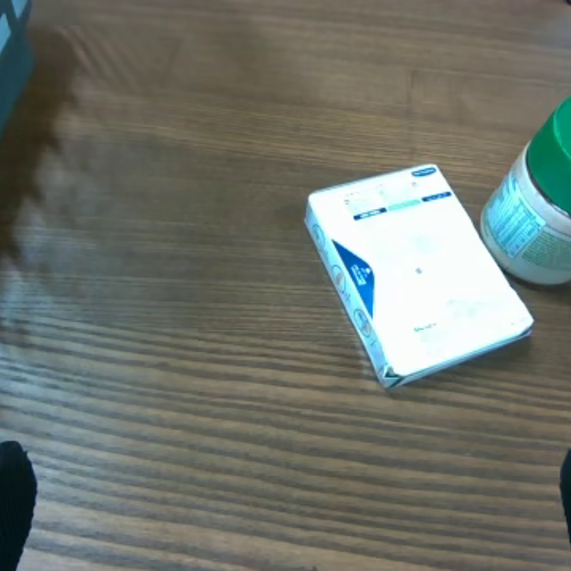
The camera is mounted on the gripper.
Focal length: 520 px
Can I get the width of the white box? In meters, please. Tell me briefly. Roughly 0.08 m.
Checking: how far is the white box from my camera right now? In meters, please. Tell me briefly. Close to 0.25 m.
